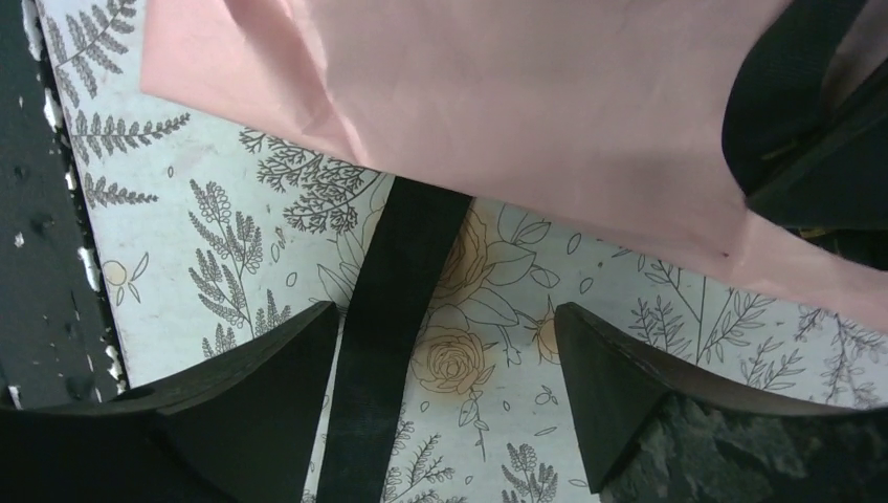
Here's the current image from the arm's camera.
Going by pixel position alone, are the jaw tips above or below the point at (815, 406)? Above
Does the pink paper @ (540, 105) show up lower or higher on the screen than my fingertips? Higher
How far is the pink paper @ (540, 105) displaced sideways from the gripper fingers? Right 2.7 cm
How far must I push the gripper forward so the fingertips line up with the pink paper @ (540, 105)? 3.3 cm
